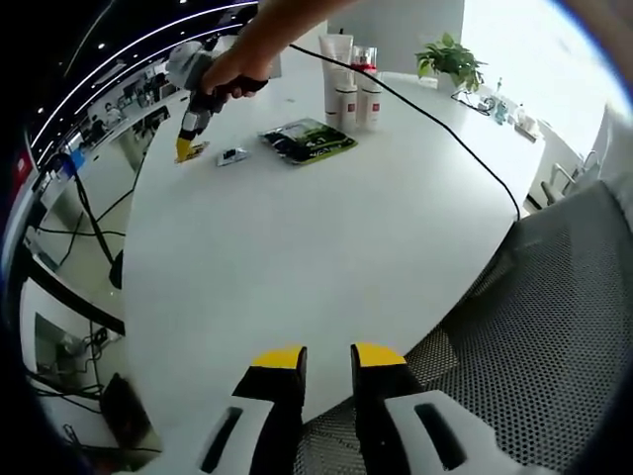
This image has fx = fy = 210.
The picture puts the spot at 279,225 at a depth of 21.0 centimeters.
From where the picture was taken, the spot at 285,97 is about 50.0 centimeters away.
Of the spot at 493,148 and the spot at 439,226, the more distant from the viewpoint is the spot at 493,148.
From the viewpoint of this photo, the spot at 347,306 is 16.2 centimeters away.
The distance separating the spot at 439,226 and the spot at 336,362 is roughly 17.5 centimeters.
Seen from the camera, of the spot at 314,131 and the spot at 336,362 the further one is the spot at 314,131.
